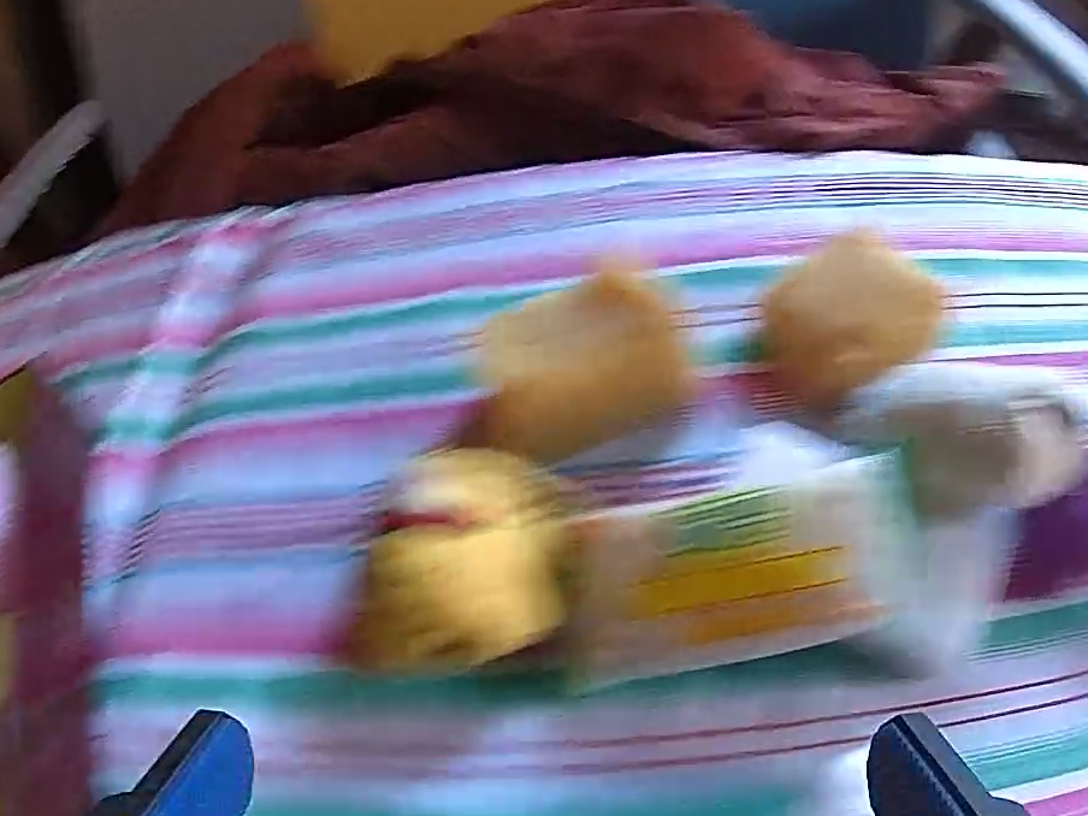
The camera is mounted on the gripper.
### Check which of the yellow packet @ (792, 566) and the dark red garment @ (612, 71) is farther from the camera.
the dark red garment

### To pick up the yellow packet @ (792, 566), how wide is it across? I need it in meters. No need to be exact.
0.05 m

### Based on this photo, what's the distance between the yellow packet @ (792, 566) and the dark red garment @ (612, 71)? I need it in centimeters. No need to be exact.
39 cm

